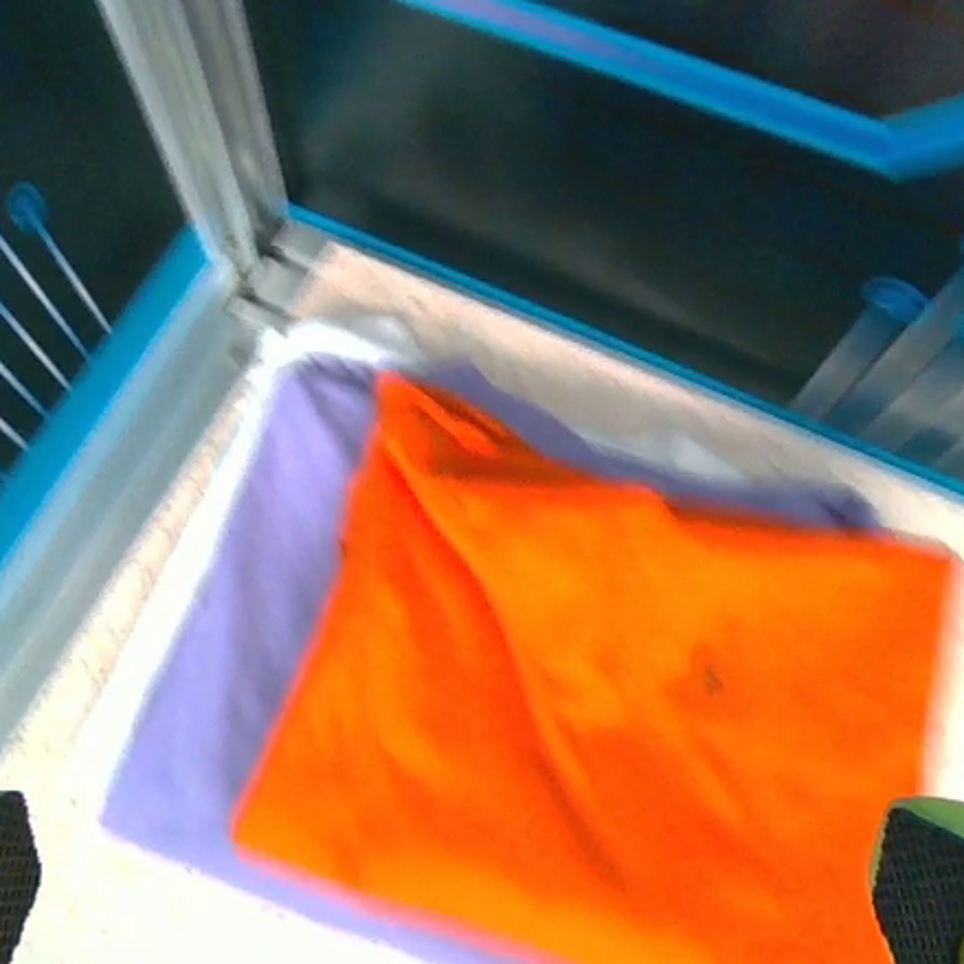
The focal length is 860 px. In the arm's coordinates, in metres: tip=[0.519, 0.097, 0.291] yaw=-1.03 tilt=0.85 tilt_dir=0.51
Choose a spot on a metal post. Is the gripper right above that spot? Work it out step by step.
Metal post: at (205, 121)
Going straight down, the gripper lands at: (423, 856)
Gap right in the image ≈ -0.108 m
Gap up in the image ≈ 0.325 m
Image right, in the arm's axes = (cos(yaw), sin(yaw)) = (cos(-1.03), sin(-1.03)) = (0.515, -0.857)
Image up, in the arm's axes = (-sin(yaw), cos(yaw)) = (0.857, 0.515)
Move = gap right × image right + gap up × image up = -0.108 × (0.515, -0.857) + 0.325 × (0.857, 0.515) = (0.223, 0.260) m
New position = tip + move = (0.519, 0.097) + (0.223, 0.260) = (0.742, 0.357) m
Length of the move = √(0.223² + 0.260²) = 0.343 m
Lined up (within 0.02 m)? 0.343 ≥ 0.02, so no
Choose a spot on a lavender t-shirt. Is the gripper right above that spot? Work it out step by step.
Lavender t-shirt: at (268, 583)
Going straight down, the gripper lands at: (423, 856)
Gap right in the image ≈ -0.065 m
Gap up in the image ≈ 0.107 m
Image right, in the arm's axes = (cos(yaw), sin(yaw)) = (cos(-1.03), sin(-1.03)) = (0.515, -0.857)
Image up, in the arm's axes = (-sin(yaw), cos(yaw)) = (0.857, 0.515)
Move = gap right × image right + gap up × image up = -0.065 × (0.515, -0.857) + 0.107 × (0.857, 0.515) = (0.058, 0.111) m
New position = tip + move = (0.519, 0.097) + (0.058, 0.111) = (0.577, 0.208) m
Length of the move = √(0.058² + 0.111²) = 0.125 m
Lined up (within 0.02 m)? 0.125 ≥ 0.02, so no
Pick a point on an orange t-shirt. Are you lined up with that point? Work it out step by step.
Orange t-shirt: at (609, 705)
Going straight down, the gripper lands at: (423, 856)
Gap right in the image ≈ 0.067 m
Gap up in the image ≈ 0.052 m
Image right, in the arm's axes = (cos(yaw), sin(yaw)) = (cos(-1.03), sin(-1.03)) = (0.515, -0.857)
Image up, in the arm's axes = (-sin(yaw), cos(yaw)) = (0.857, 0.515)
Move = gap right × image right + gap up × image up = 0.067 × (0.515, -0.857) + 0.052 × (0.857, 0.515) = (0.079, -0.031) m
New position = tip + move = (0.519, 0.097) + (0.079, -0.031) = (0.598, 0.066) m
Length of the move = √(0.079² + (-0.031)²) = 0.085 m
Lined up (within 0.02 m)? 0.085 ≥ 0.02, so no
